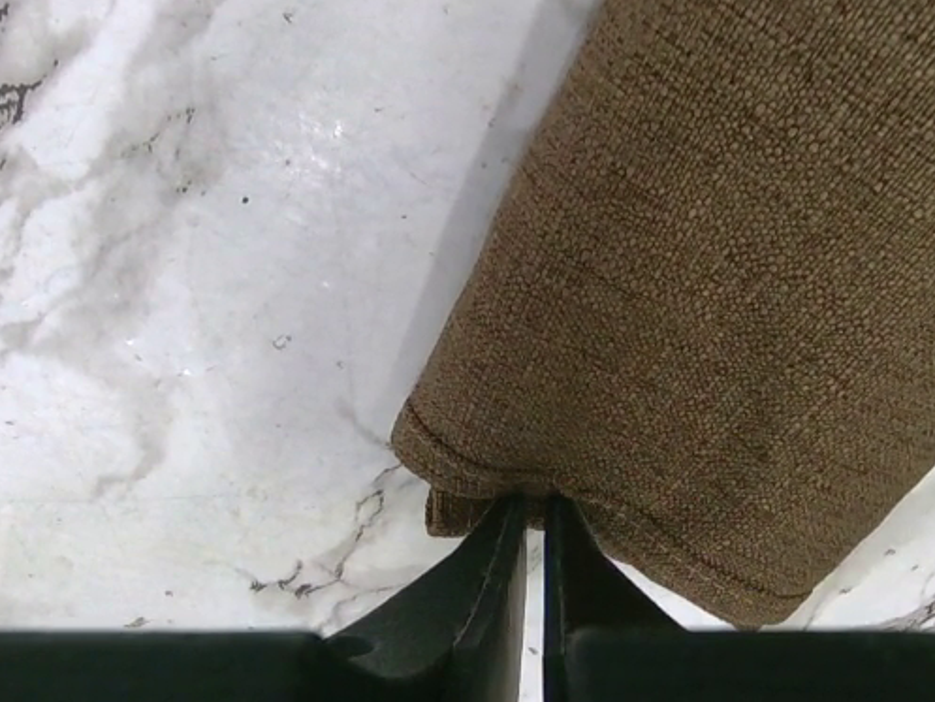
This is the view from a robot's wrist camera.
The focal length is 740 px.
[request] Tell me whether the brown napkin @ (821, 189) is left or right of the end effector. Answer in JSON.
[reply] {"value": "right"}
